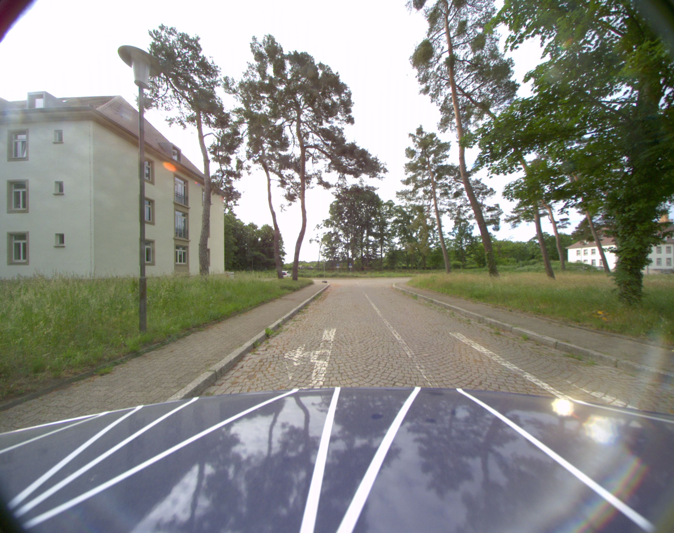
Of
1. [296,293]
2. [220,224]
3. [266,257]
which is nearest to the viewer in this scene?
[296,293]

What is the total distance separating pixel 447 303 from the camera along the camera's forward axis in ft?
36.4

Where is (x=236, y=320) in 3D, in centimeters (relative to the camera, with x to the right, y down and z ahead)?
(-323, 162, 749)

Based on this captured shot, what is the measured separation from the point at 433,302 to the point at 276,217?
21503 millimetres

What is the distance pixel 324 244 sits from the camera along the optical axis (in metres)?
77.1

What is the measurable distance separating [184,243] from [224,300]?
20136 millimetres

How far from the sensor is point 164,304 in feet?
18.2

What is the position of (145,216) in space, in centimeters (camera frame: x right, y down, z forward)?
(-1627, -443, 1995)

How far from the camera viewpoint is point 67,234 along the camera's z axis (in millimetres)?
15801

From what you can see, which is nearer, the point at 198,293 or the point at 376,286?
the point at 198,293

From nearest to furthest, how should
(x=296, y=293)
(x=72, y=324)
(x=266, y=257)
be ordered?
(x=72, y=324) → (x=296, y=293) → (x=266, y=257)

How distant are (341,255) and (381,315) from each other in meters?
67.0

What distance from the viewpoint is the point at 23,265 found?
628 inches

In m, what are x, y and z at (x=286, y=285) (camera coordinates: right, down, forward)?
(-3.90, 1.19, 17.77)

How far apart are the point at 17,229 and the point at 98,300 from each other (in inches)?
774

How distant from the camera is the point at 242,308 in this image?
8484 millimetres

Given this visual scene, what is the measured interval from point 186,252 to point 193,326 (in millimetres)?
23221

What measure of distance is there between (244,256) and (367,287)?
6322 centimetres

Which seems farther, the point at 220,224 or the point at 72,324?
the point at 220,224

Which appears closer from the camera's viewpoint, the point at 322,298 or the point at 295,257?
the point at 322,298

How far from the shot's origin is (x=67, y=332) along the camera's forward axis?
401cm

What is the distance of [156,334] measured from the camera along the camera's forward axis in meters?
4.77

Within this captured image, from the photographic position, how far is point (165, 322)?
18.3 ft
